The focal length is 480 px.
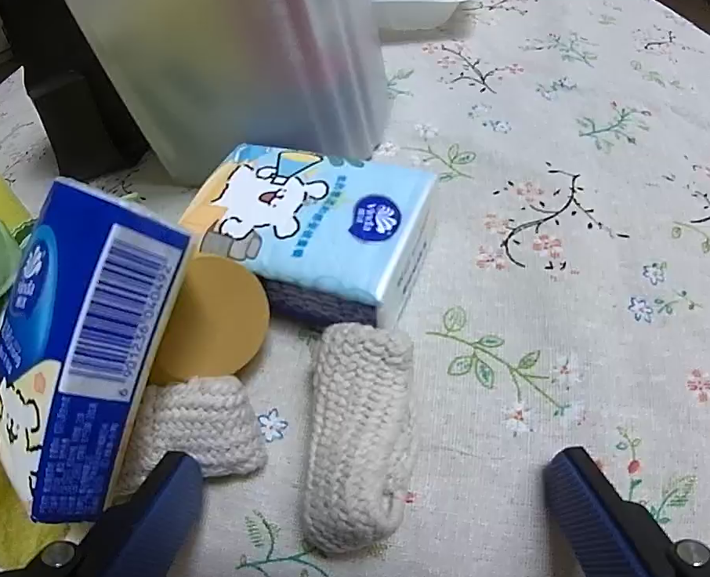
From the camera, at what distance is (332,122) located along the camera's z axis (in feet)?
0.55

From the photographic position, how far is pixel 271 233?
0.14 m

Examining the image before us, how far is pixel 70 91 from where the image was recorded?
18.1cm

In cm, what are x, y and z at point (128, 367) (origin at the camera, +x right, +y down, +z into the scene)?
(-4.7, 1.5, 9.0)

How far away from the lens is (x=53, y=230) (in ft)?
0.29

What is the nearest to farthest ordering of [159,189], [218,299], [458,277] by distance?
[218,299] < [458,277] < [159,189]

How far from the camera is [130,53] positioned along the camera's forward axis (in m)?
0.14

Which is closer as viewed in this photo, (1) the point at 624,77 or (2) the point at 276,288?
(2) the point at 276,288

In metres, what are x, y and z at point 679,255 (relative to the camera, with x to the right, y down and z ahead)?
(0.115, -0.014, 0.143)

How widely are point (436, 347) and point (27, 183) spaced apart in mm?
254

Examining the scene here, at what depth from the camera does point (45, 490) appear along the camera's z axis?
80mm

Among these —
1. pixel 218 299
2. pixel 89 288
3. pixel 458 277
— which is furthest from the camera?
pixel 458 277

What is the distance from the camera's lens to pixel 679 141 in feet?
0.58

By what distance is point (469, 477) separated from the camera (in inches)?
4.47

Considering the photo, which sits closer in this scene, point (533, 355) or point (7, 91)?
point (533, 355)

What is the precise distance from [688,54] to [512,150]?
0.18 meters

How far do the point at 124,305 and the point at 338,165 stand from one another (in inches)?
3.41

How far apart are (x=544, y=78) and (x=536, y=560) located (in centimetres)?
21.6

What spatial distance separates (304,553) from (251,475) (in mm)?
26

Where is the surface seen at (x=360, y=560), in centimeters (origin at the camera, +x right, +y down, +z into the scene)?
(0.1, 6.7, 10.5)

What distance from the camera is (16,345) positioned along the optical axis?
88 mm

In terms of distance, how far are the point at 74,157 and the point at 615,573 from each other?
263 millimetres

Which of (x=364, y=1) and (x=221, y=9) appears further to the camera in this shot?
(x=364, y=1)
